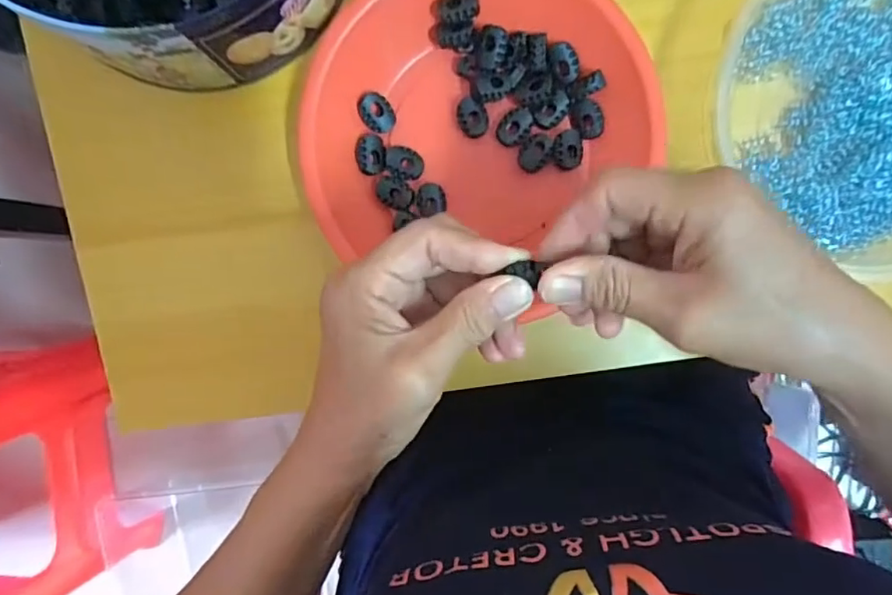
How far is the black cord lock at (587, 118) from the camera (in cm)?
32.4
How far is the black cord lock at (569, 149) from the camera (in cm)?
32.7
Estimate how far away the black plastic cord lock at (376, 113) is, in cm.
31.9
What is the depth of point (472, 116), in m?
0.319
